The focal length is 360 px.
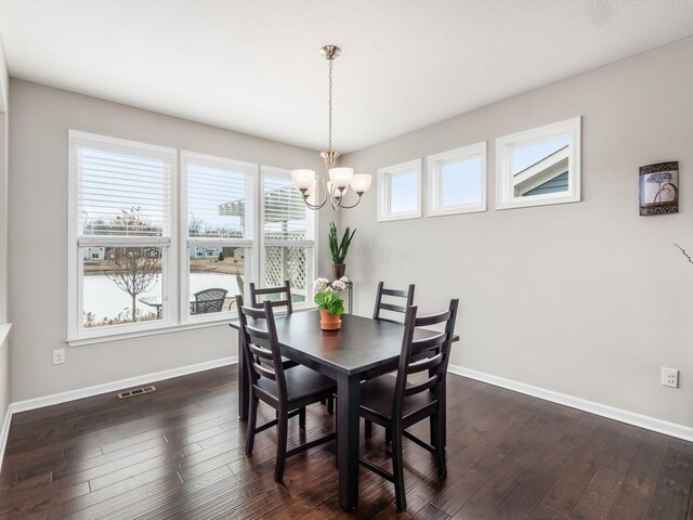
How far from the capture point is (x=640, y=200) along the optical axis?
271cm

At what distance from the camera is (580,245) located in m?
3.04

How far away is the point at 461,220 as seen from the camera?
153 inches

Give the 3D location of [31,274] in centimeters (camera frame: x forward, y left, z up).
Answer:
(307, 270, -13)

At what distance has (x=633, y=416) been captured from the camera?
9.07 ft

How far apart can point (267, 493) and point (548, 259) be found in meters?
2.89

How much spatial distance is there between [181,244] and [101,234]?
728 mm

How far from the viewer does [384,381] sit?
238cm

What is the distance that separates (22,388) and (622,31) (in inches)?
211

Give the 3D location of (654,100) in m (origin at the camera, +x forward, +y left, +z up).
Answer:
(2.66, -2.29, 1.19)

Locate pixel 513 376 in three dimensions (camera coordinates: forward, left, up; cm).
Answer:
(347, -162, -113)

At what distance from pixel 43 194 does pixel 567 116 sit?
181 inches

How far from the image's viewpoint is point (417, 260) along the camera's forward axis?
4309 millimetres

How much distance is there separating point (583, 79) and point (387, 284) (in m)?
2.88

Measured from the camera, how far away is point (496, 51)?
2.66 meters

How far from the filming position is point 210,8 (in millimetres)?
2188

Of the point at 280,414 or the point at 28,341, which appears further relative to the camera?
the point at 28,341

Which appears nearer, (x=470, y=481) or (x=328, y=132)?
(x=470, y=481)

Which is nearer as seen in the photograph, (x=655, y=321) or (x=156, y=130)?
(x=655, y=321)

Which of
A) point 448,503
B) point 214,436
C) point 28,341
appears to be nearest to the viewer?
point 448,503

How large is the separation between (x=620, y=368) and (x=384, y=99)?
308 centimetres

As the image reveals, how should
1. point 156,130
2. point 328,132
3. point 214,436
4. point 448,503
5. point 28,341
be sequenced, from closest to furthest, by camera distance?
1. point 448,503
2. point 214,436
3. point 28,341
4. point 156,130
5. point 328,132

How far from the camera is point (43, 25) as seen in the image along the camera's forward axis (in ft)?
7.68
